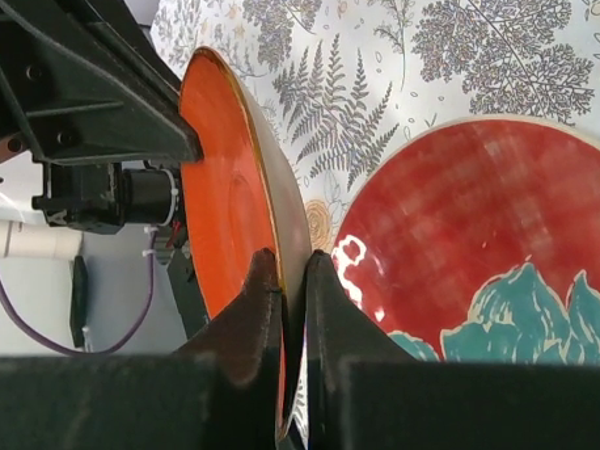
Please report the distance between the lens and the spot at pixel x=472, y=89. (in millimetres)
About 270 mm.
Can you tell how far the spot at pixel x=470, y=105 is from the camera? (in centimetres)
Its depth is about 27 cm.
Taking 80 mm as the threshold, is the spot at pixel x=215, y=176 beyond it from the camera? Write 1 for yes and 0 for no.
1
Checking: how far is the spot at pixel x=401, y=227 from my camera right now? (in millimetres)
The depth is 288 mm.
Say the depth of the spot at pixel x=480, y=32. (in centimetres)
Around 27 cm.
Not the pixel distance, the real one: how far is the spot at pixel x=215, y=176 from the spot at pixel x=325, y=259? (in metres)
It comes to 0.07 m.
